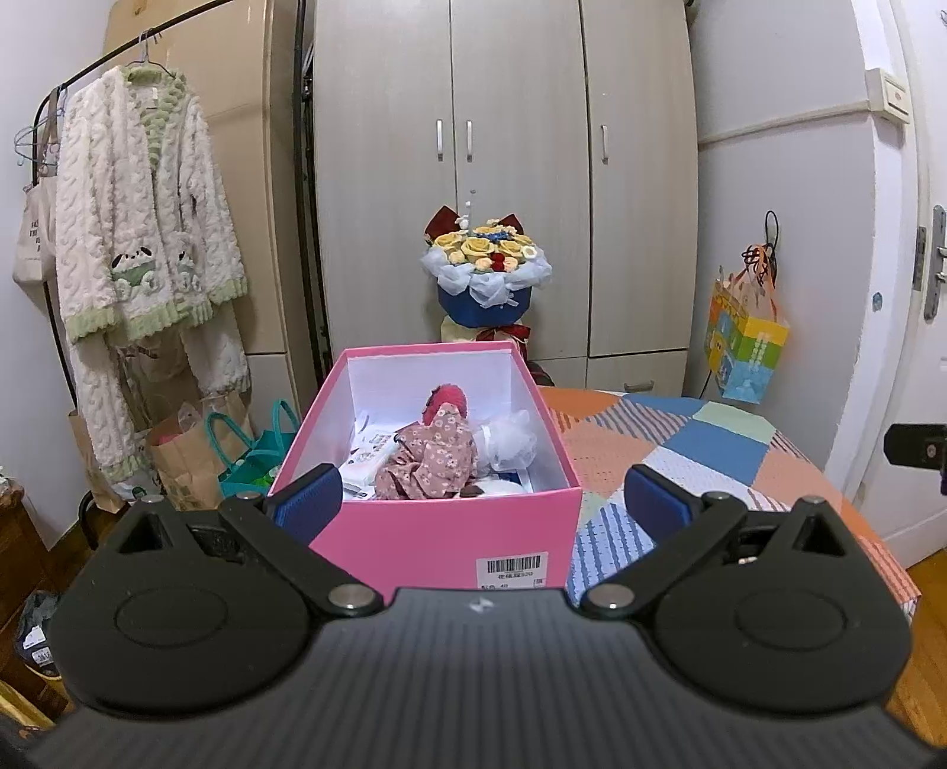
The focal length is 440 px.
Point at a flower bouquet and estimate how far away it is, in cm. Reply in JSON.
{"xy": [488, 268], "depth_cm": 83.7}
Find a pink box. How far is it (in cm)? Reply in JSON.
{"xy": [429, 543], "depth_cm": 25.6}
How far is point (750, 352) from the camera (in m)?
0.793
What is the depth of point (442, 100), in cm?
93.7
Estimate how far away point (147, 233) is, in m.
0.726
